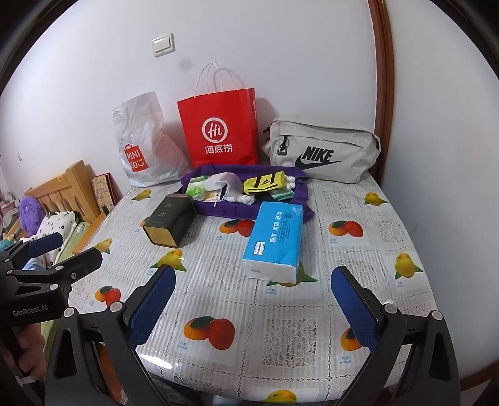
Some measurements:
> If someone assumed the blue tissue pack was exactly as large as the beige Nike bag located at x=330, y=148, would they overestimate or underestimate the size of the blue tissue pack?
Overestimate.
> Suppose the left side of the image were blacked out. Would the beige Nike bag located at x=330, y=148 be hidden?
No.
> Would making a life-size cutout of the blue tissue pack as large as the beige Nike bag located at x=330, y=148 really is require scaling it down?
No.
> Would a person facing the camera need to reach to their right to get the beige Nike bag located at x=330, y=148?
No.
